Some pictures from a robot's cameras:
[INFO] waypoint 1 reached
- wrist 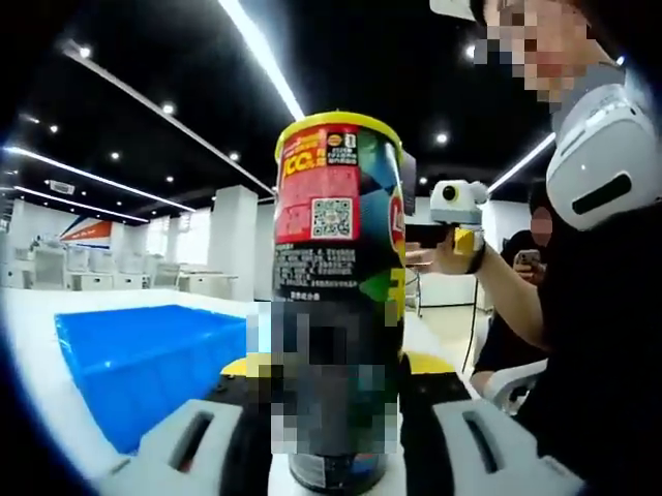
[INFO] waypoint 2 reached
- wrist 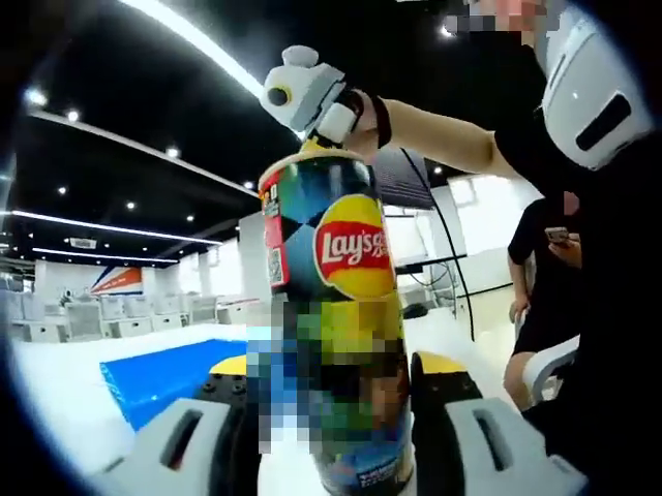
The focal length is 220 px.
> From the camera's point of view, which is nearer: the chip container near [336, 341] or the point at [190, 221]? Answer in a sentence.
In this photo, of the chip container near [336, 341] and the point at [190, 221], the one closer to the camera is the chip container near [336, 341].
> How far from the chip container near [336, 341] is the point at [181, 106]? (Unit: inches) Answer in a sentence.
The 3D distance between the point at [181, 106] and the chip container near [336, 341] comes to 111.0 inches.
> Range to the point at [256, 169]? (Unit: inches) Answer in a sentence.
The camera is separated from the point at [256, 169] by 126.1 inches.
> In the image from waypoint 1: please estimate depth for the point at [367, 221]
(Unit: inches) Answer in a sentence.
Measured from the camera, the point at [367, 221] is 3.3 inches away.
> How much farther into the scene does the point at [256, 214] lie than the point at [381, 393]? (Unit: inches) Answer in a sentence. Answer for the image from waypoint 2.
Behind the point at [381, 393], at a greater camera distance, sits the point at [256, 214], by 176.8 inches.
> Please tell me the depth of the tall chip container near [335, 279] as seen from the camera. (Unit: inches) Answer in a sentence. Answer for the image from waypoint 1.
The camera sees the tall chip container near [335, 279] at a depth of 3.1 inches.
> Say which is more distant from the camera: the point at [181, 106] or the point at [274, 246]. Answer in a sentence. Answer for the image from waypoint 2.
Of the pair the point at [181, 106] and the point at [274, 246], the one farther out is the point at [181, 106].
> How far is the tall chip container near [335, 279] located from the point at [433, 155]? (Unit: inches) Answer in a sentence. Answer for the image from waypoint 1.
The 3D distance between the tall chip container near [335, 279] and the point at [433, 155] comes to 151.6 inches.
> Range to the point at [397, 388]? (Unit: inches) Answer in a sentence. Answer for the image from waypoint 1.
Seen from the camera, the point at [397, 388] lies at a depth of 3.2 inches.
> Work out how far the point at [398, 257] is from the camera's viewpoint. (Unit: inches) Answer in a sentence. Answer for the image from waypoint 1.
The point at [398, 257] is at a depth of 3.5 inches.
